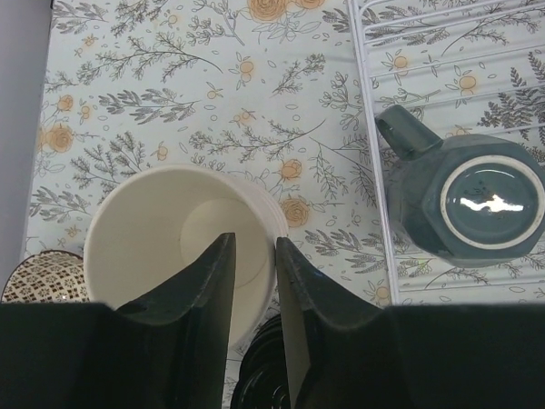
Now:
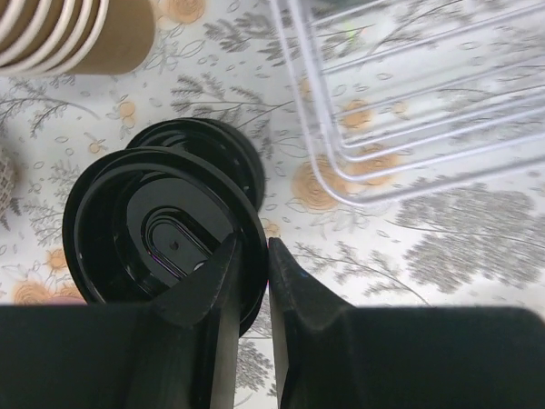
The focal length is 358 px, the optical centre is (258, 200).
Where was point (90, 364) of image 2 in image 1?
on the gripper
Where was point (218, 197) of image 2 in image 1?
moved
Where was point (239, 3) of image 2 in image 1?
[335, 221]
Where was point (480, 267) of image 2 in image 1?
out of view
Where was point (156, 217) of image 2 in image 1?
out of view
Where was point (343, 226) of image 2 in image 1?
out of view
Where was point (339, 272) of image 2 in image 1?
out of view
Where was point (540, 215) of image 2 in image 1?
out of view
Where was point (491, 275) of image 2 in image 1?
out of view
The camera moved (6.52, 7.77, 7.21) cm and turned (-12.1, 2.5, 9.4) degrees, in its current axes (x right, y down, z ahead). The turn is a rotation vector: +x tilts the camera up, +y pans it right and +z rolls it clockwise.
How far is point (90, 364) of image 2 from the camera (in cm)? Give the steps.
In image 1: it moves with the camera, so can't triangulate
Estimated depth ≈ 3.0 cm
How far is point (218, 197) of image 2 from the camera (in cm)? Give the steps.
In image 1: it moved, so can't triangulate
Estimated depth ≈ 13.6 cm
